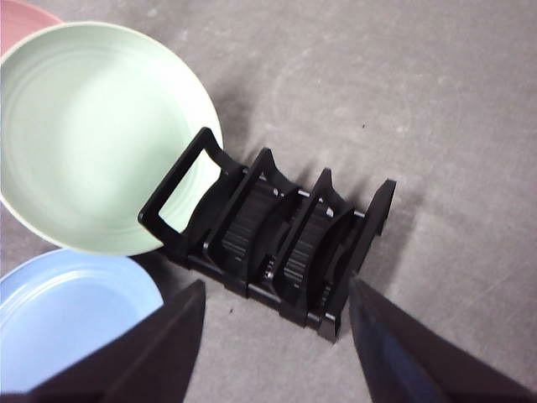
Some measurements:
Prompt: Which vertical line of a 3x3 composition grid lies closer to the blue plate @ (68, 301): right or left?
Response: left

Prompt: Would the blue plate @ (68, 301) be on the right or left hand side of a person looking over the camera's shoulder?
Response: left

